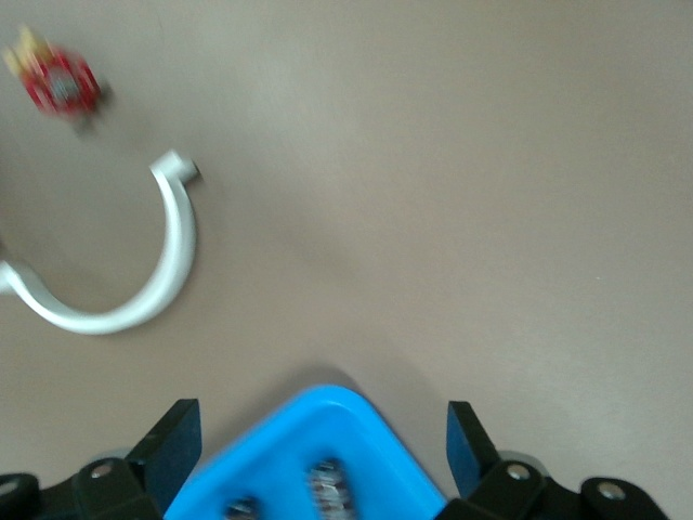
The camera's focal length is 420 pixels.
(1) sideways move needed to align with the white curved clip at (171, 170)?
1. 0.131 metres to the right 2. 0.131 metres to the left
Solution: 2.
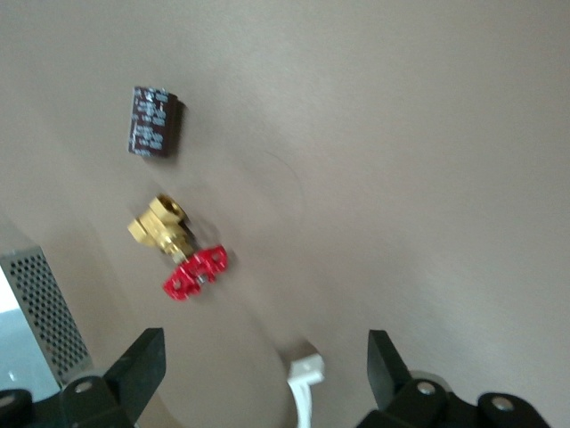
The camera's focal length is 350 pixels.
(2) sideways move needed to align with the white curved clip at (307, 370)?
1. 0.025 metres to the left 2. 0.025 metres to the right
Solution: 2.
